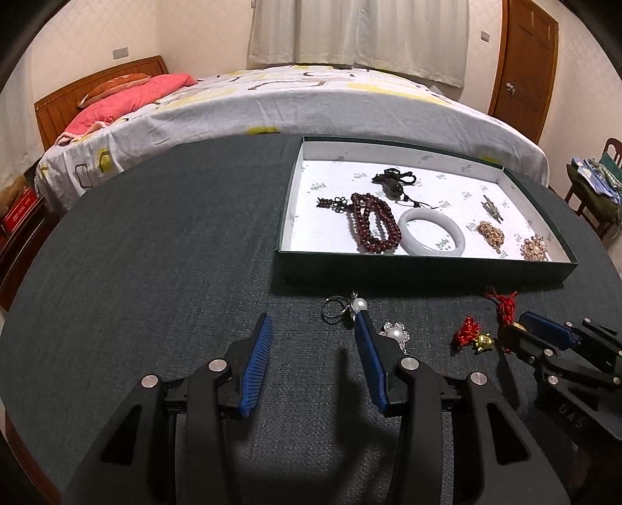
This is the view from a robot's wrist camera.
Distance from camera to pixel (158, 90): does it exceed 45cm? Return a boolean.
True
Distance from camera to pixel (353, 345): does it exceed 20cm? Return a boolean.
False
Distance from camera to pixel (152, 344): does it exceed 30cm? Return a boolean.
False
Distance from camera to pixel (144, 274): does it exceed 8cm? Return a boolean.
True
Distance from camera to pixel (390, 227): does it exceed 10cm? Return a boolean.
True
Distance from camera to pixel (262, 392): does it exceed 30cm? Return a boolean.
False
